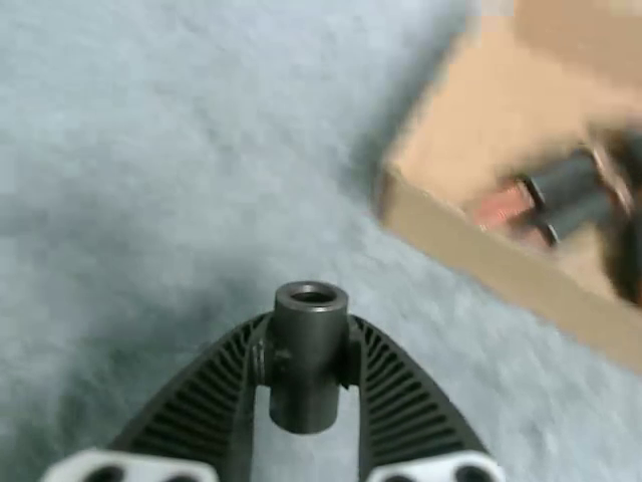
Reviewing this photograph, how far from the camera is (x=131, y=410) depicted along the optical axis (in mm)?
157

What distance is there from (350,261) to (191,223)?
2.73 inches

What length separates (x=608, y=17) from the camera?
220 mm

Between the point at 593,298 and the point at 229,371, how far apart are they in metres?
0.123

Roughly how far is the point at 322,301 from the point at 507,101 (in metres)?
0.170

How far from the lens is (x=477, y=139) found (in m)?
0.222

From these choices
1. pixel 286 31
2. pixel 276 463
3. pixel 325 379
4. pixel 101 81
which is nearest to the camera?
pixel 325 379

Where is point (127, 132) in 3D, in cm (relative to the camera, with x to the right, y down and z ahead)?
(-9.5, -5.1, 21.2)

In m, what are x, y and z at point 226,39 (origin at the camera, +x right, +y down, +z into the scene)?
(-0.057, -0.108, 0.243)

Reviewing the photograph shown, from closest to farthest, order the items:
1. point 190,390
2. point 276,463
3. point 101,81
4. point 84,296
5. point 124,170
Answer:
point 190,390 < point 276,463 < point 84,296 < point 124,170 < point 101,81

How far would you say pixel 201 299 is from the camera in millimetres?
177

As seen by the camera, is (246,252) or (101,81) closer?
(246,252)

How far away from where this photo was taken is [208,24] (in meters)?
0.247

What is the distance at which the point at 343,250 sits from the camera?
0.191 m

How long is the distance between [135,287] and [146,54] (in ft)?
0.424

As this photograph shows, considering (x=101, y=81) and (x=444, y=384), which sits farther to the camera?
(x=101, y=81)

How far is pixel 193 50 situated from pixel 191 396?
0.202m

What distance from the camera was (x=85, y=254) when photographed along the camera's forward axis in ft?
0.599

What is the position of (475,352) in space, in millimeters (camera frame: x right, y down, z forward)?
(55, 43, 174)

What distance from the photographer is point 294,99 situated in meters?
0.227

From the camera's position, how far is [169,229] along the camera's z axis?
0.190 m

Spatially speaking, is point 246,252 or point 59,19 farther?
point 59,19

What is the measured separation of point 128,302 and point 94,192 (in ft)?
0.181
